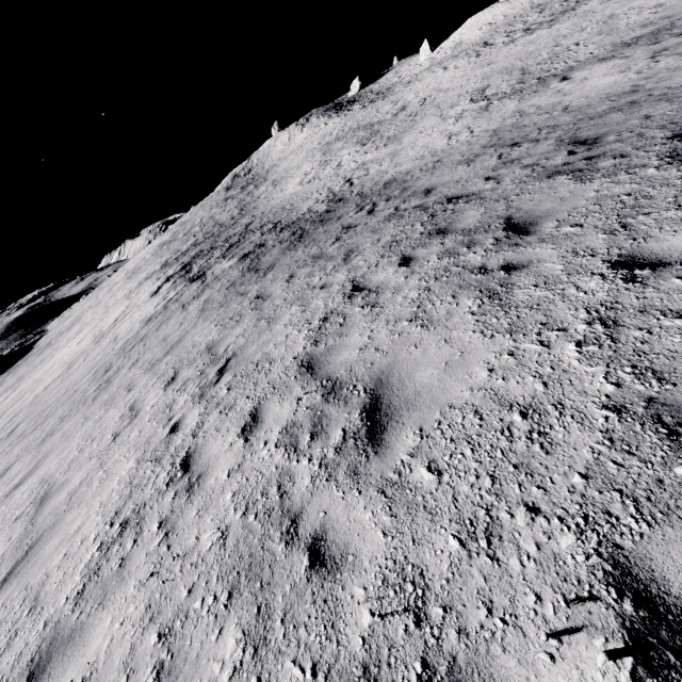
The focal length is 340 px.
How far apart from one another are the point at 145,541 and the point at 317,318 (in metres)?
4.13

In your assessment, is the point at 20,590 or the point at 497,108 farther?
the point at 497,108

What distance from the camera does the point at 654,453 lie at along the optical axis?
82.4 inches

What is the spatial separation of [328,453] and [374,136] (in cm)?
3444

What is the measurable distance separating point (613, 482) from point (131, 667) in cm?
382

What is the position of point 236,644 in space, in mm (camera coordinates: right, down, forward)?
(-758, 2190, 2463)

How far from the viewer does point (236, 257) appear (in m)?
17.6

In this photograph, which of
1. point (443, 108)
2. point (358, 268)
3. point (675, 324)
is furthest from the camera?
point (443, 108)

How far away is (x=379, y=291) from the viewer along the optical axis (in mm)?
6031

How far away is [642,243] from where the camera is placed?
147 inches

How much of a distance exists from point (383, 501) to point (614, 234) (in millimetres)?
4147

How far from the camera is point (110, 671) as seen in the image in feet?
9.14

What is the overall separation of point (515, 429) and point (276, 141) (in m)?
78.8

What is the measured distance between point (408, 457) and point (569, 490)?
119 centimetres

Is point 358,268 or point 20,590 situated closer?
point 20,590

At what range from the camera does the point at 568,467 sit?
7.45 feet

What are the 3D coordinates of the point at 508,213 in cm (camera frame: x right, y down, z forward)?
(303, -230, 616)

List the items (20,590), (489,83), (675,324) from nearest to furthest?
(675,324) → (20,590) → (489,83)

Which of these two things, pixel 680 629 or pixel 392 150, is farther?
pixel 392 150

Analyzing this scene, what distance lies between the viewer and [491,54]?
30.5 metres

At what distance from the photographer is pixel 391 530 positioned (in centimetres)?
255

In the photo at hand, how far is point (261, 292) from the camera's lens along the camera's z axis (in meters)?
9.89

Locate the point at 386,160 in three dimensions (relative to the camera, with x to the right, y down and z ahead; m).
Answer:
(2.88, -11.48, 21.67)
